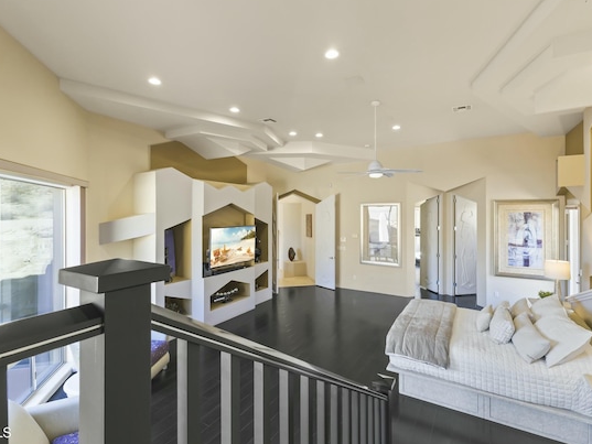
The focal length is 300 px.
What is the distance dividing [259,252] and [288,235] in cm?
282

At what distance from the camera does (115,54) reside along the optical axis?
272cm

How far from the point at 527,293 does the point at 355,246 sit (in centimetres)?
332

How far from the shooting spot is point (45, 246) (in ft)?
10.6

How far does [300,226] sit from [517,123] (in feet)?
19.0

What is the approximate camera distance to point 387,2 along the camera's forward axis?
2.15 meters

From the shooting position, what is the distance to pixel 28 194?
2.93 m

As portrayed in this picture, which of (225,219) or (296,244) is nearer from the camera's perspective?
(225,219)

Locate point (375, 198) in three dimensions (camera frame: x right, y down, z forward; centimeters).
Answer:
(181, -53, 707)

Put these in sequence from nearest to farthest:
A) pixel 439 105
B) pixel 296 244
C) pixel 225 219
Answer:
pixel 439 105
pixel 225 219
pixel 296 244

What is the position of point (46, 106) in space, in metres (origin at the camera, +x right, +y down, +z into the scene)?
(-2.46, -1.14, 2.90)

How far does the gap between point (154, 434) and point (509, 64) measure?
456 cm

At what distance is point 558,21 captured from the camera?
2.25m

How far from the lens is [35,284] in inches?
120

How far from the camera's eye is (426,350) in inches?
119

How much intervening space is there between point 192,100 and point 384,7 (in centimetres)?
254

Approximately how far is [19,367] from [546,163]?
765 cm

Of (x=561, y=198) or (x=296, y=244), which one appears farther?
(x=296, y=244)

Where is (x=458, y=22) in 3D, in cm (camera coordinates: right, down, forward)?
(125, -155, 239)

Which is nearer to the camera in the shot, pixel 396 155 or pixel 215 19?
pixel 215 19

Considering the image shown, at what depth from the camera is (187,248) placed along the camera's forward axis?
193 inches

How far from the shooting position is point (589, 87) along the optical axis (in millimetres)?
3258

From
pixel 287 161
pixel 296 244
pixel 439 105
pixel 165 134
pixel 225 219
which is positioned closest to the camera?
pixel 439 105
